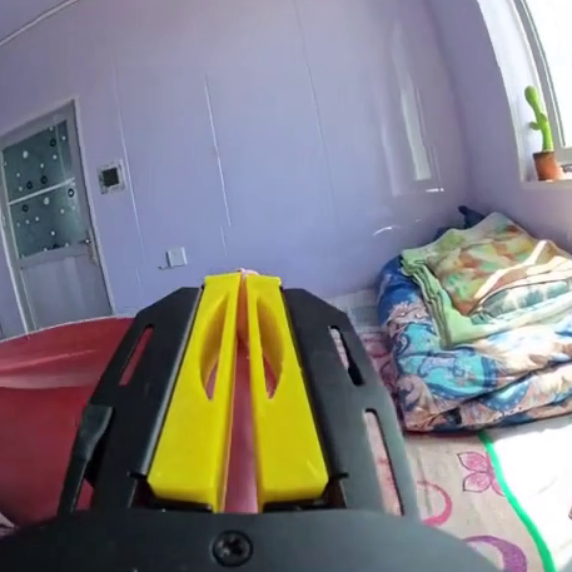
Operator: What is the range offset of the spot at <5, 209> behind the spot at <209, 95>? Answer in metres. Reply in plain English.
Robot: Around 0.32 metres, I think.
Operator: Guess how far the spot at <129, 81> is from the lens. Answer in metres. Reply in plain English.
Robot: It's about 1.90 metres away.
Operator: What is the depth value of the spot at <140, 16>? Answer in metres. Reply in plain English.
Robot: Somewhere near 1.79 metres.
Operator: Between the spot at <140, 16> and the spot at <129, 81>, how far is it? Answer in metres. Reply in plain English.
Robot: They're about 0.48 metres apart.
